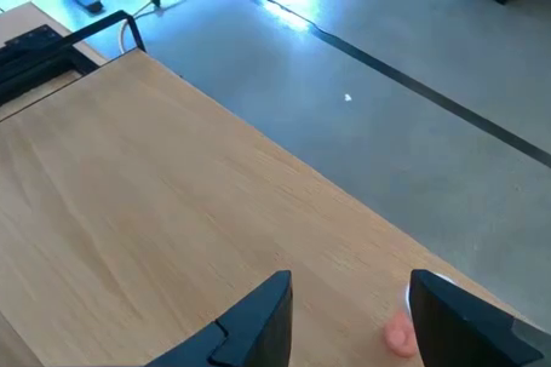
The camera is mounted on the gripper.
fingertips—the pink bottle located at 400,336 distance? Measure in cm. Answer in a sentence. Answer: The pink bottle located at 400,336 is 13.4 cm away.
How should I move, left or right, to get my gripper in line with the shelf board located at 143,195? Answer in a sentence. Answer: It's left for the shelf board located at 143,195.
Determine the axial distance between the fingertips and the shelf board located at 143,195. Measure in cm. Tell me briefly. Answer: Still 15.9 cm.
